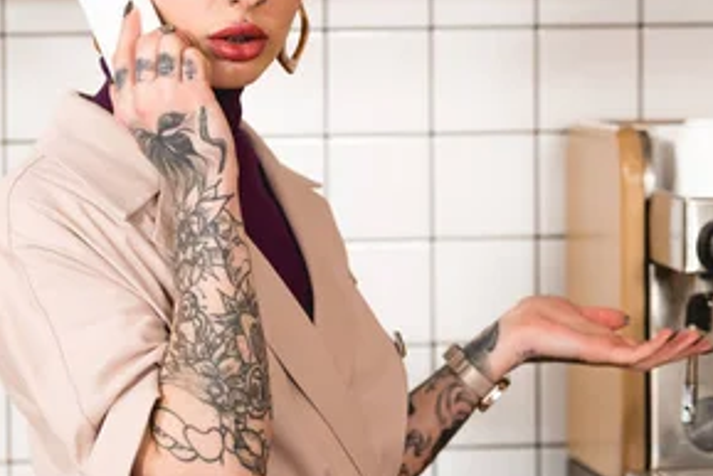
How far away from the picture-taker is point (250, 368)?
1.34 meters

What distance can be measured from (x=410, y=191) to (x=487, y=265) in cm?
13

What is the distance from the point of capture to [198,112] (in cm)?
138

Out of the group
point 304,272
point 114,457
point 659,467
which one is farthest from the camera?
point 659,467

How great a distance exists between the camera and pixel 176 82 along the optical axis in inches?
54.6

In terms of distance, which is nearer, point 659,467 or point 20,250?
point 20,250

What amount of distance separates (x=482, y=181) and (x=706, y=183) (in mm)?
435

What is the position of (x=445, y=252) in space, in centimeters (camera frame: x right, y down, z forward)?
(11, 2, 254)

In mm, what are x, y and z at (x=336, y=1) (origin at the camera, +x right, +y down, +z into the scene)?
(-24, -286, 2505)

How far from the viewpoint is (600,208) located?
7.56ft

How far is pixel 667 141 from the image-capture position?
2.23 metres

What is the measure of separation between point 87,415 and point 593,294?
1112 mm

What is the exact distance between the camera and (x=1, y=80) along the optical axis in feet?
8.20

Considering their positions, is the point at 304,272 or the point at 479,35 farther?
the point at 479,35

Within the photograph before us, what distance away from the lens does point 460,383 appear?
5.73 ft

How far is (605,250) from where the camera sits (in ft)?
7.48

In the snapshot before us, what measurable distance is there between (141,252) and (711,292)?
910 mm

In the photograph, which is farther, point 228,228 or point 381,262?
point 381,262

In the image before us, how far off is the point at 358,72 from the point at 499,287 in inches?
12.4

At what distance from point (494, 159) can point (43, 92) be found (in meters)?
0.55

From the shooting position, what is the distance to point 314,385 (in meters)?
1.52

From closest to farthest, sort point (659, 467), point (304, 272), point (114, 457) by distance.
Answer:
1. point (114, 457)
2. point (304, 272)
3. point (659, 467)

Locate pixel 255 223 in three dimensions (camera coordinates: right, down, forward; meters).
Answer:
(-0.08, -0.01, 1.60)
